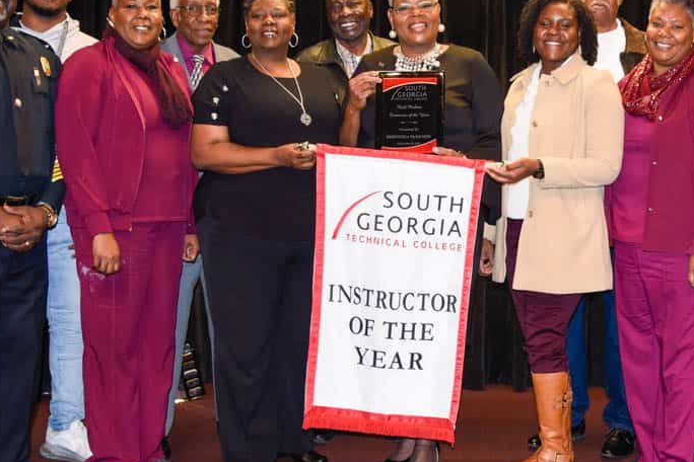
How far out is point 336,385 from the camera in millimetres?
3175

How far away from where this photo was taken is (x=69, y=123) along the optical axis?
124 inches

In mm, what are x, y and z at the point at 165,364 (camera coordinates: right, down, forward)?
(-650, 480, 3449)

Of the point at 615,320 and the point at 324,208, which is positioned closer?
the point at 324,208

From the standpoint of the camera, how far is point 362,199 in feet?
10.1

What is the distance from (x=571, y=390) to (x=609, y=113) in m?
1.26

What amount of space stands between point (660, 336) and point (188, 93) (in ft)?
6.27

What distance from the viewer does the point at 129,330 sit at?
10.8ft

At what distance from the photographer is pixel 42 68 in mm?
3227

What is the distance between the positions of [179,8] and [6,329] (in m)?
1.57

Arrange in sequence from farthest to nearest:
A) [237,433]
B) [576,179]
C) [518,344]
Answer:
[518,344], [237,433], [576,179]

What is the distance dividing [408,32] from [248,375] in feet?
4.47

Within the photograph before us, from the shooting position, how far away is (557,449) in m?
3.30

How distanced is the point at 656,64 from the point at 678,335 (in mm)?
946

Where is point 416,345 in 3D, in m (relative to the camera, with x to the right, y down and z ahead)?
(0.24, 0.39, 3.11)

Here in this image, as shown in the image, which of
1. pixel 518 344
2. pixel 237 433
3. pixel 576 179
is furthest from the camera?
pixel 518 344

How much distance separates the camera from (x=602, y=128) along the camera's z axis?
2.96m

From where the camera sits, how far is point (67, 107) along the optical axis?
3.16 metres

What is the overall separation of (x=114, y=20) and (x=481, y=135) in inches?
53.5

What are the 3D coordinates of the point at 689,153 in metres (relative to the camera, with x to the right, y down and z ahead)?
(1.14, -0.26, 2.97)

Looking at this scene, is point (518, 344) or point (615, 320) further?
point (518, 344)

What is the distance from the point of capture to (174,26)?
503 centimetres

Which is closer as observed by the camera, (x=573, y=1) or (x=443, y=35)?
(x=573, y=1)
